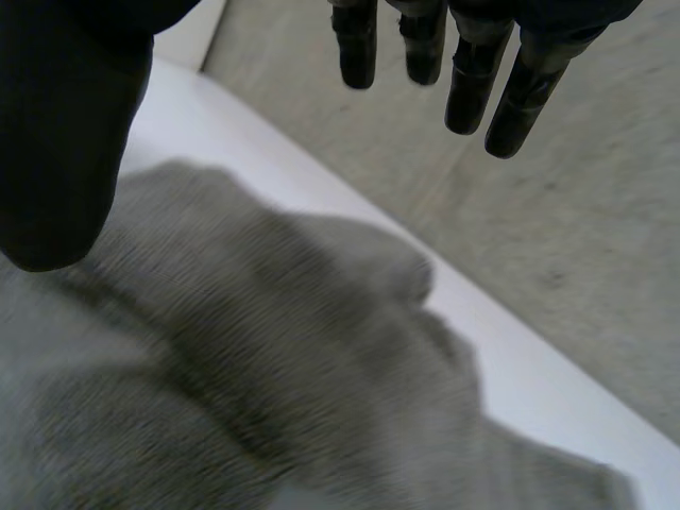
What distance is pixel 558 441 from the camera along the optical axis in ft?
1.255

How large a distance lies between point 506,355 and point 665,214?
0.247 m

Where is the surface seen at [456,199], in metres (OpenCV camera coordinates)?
(0.175, -0.076, 0.611)

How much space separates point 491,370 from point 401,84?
0.440 m

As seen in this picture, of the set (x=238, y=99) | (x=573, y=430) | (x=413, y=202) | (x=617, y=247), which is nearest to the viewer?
(x=573, y=430)

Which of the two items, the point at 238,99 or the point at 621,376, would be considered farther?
the point at 238,99

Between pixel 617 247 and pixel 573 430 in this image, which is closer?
pixel 573 430

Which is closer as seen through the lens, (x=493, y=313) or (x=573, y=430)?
(x=573, y=430)

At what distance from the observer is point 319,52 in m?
0.723

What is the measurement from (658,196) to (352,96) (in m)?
0.451

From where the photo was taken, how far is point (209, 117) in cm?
64.5

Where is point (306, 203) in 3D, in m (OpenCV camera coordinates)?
(-0.040, -0.064, 0.561)

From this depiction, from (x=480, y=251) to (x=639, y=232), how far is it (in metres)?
0.187

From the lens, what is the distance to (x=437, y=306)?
0.494m

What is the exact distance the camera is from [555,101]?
1.742 ft

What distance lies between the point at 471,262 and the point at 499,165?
0.142 metres

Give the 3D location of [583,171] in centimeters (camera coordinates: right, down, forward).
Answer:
(31.0, -10.0, 52.0)

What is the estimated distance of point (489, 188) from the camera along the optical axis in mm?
584

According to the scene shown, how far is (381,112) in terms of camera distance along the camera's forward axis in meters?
0.666

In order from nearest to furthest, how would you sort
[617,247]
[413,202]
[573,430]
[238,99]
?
1. [573,430]
2. [617,247]
3. [413,202]
4. [238,99]

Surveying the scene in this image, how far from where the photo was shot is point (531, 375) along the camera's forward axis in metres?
0.461

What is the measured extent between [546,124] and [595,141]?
6.2cm

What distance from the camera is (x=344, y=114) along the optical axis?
0.704 metres
